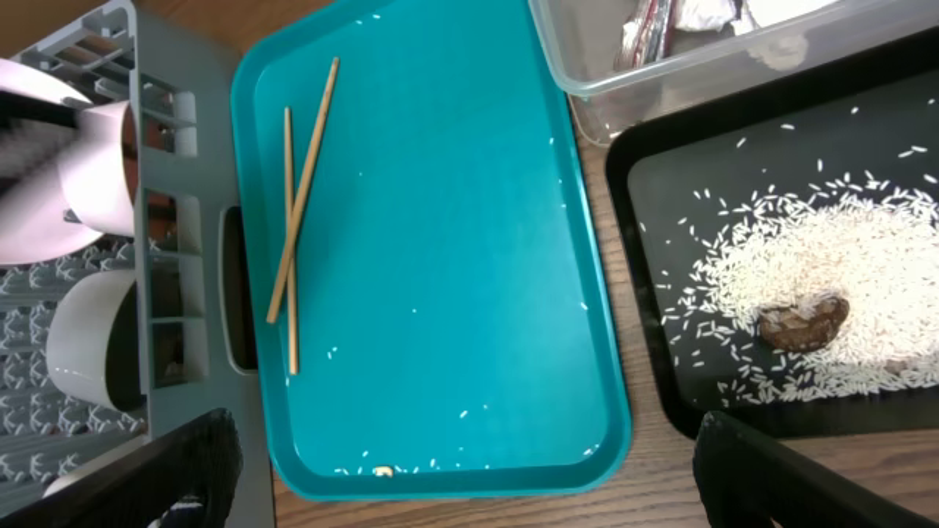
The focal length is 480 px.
[request] My fingers vs the black tray at (882, 81): how far apart, left to right? Round it.
[reply] right 23 centimeters
[request] How far forward of the tool tip is the black tray at (882, 81), along the tool axis? Round it.
[reply] 21 centimeters
[request] you need to point at the black tray at (882, 81) - up or down in your camera picture?
[reply] up
